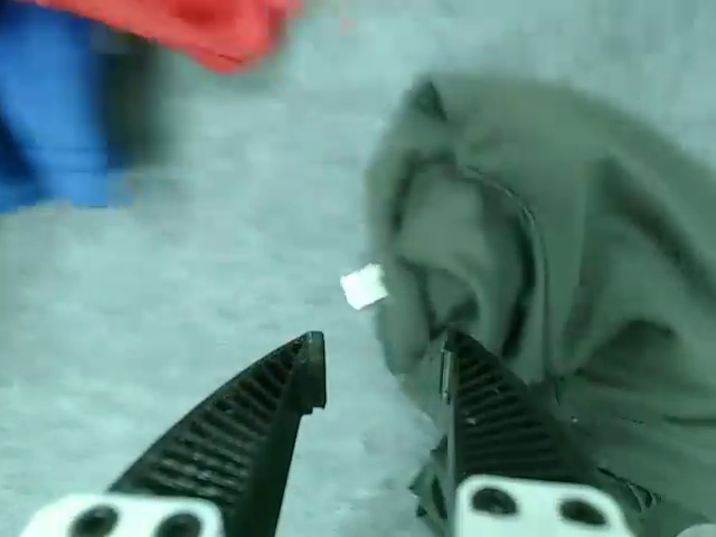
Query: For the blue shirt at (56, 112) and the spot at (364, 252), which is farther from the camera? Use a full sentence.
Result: Comparing the spot at (364, 252) and the blue shirt at (56, 112), the more distant object is the spot at (364, 252).
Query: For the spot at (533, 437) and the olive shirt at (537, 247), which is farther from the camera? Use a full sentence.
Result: Comparing the olive shirt at (537, 247) and the spot at (533, 437), the more distant object is the olive shirt at (537, 247).
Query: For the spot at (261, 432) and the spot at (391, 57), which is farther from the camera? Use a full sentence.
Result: Comparing the spot at (391, 57) and the spot at (261, 432), the more distant object is the spot at (391, 57).
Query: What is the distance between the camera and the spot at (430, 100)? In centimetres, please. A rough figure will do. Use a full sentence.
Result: The distance from the camera to the spot at (430, 100) is 18 cm.
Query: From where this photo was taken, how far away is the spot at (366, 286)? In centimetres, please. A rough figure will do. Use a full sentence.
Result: The spot at (366, 286) lies at roughly 20 cm from the camera.
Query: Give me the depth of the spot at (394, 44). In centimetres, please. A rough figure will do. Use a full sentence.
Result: The spot at (394, 44) has a depth from the camera of 18 cm.
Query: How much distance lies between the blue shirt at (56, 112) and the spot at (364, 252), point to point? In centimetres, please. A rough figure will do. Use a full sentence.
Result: From the blue shirt at (56, 112) to the spot at (364, 252) it is 12 cm.
